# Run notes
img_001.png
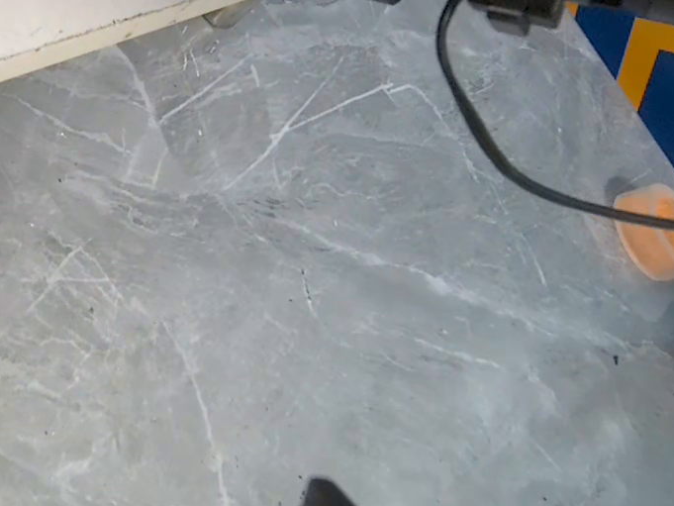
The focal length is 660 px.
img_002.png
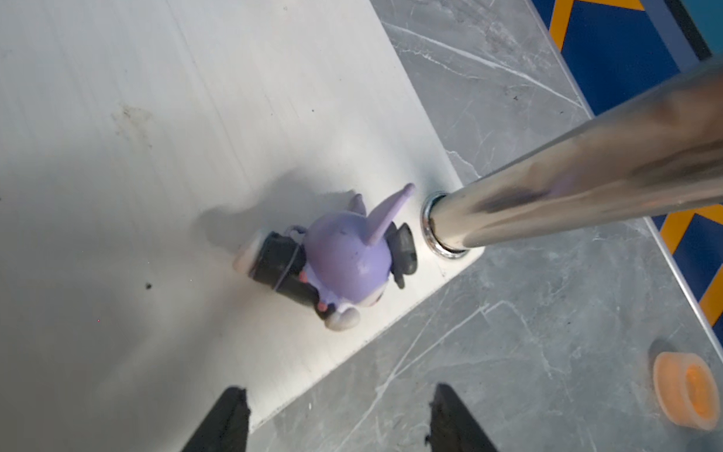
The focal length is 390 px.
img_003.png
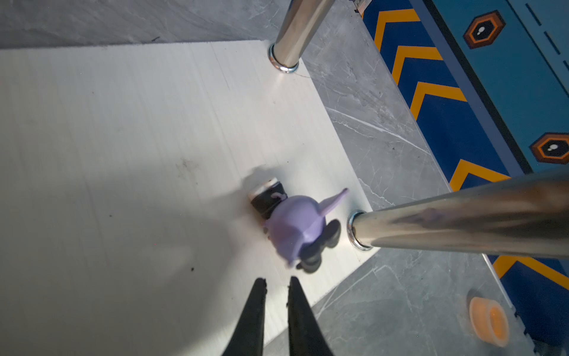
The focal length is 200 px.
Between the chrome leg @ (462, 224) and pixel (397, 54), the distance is 454 millimeters.
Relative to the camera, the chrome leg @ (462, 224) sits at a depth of 96 millimeters.
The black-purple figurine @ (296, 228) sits 105 millimeters from the camera.
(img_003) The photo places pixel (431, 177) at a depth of 334 millimeters.
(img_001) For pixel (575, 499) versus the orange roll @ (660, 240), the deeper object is the orange roll @ (660, 240).
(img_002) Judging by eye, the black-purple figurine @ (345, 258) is 128 millimeters from the camera.
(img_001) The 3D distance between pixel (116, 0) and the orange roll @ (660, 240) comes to 398 millimeters.
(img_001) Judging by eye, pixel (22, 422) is 209 millimeters from the camera.
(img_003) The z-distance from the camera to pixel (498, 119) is 330 millimeters.
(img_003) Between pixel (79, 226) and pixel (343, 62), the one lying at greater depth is pixel (343, 62).
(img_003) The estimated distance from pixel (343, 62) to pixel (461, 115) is 246 millimeters.
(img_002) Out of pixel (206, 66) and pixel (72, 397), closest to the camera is pixel (72, 397).
